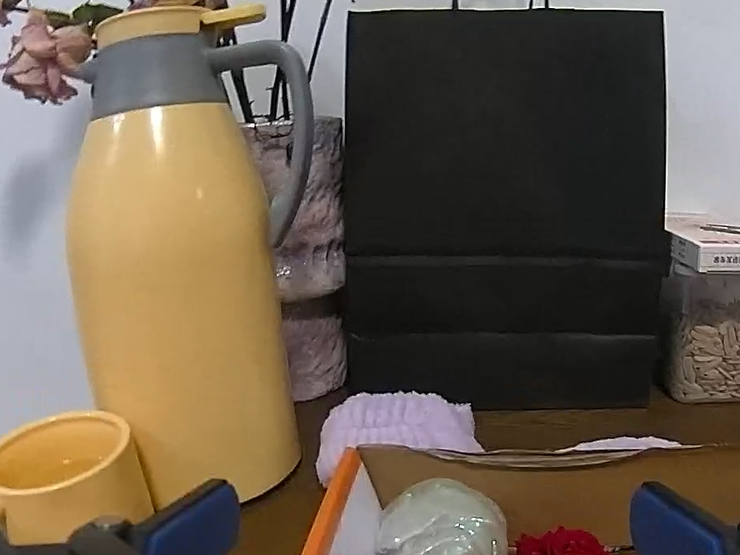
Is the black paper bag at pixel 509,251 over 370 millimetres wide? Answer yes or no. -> no
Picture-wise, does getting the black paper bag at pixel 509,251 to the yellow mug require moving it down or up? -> down
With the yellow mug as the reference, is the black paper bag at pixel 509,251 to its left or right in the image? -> right
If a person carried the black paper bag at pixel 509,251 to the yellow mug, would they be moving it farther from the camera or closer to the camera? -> closer
